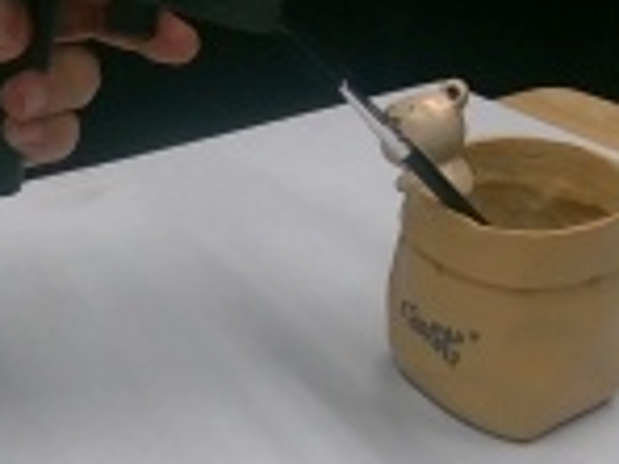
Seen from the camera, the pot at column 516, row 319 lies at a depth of 0.28 m.
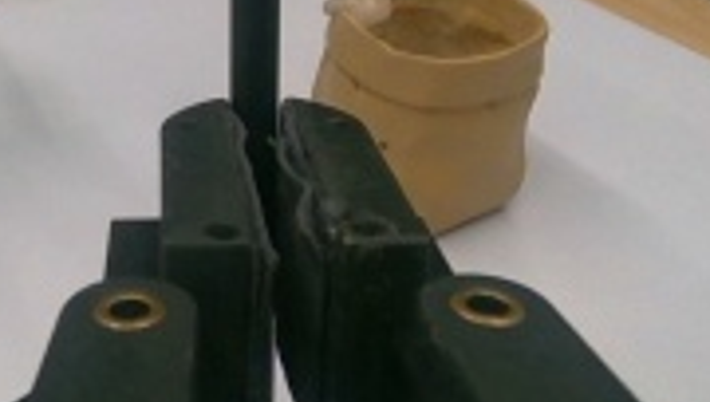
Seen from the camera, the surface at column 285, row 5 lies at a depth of 0.49 m.
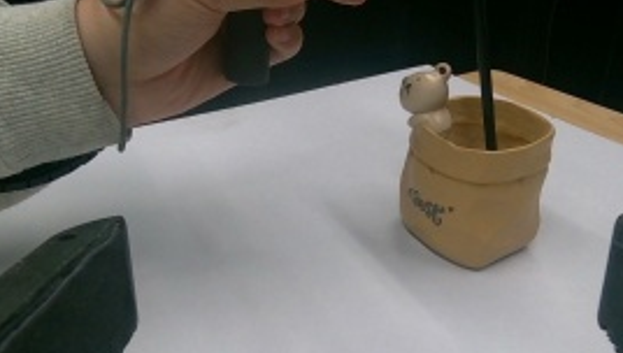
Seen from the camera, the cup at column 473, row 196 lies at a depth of 0.26 m.
